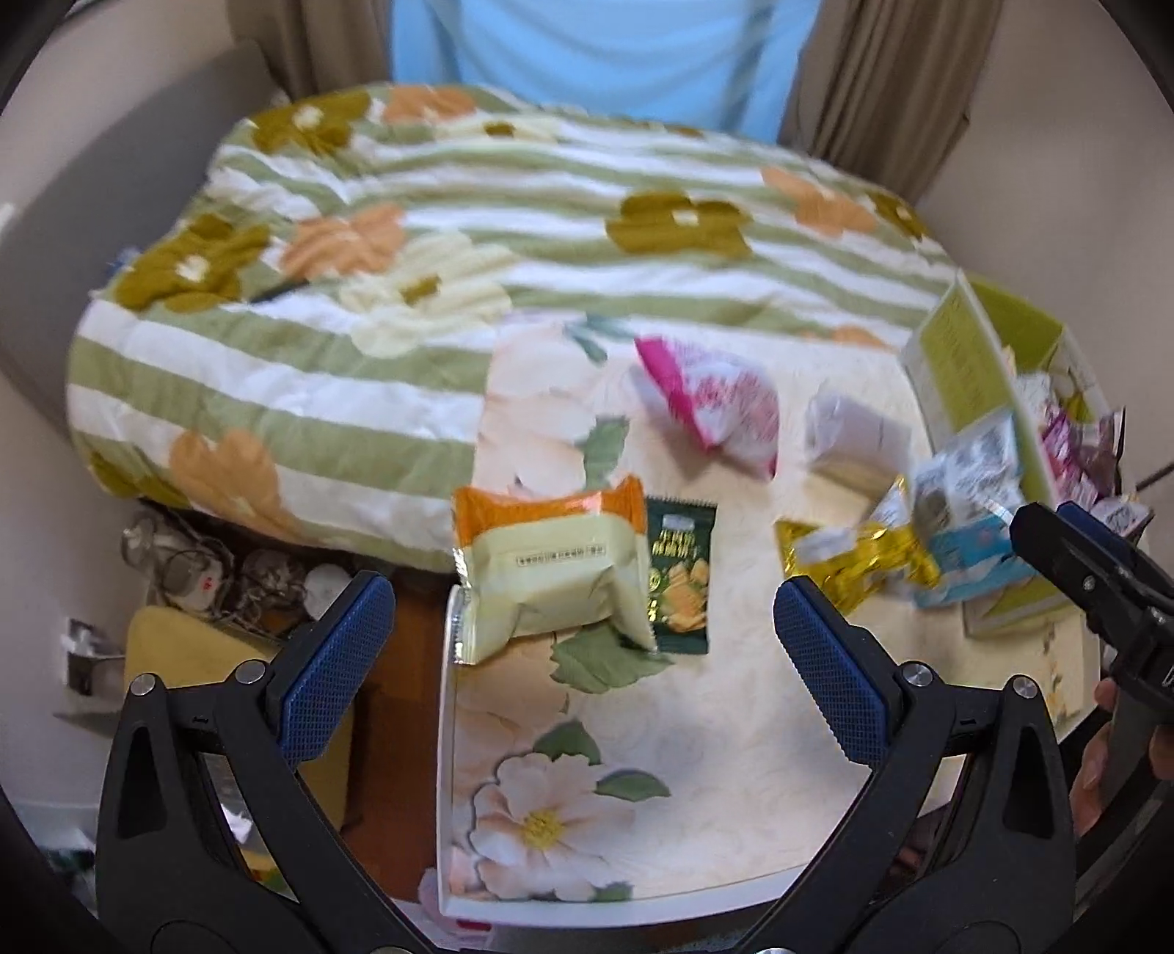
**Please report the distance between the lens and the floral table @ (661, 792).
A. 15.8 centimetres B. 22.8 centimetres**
B

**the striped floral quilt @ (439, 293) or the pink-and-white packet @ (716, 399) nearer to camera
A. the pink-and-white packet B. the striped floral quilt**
A

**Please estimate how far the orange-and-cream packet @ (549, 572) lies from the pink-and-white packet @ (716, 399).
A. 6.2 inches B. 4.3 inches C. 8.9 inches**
A

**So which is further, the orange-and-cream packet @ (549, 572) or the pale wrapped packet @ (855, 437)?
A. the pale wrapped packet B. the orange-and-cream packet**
A

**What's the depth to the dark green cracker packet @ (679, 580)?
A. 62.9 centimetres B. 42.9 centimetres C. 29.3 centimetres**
C

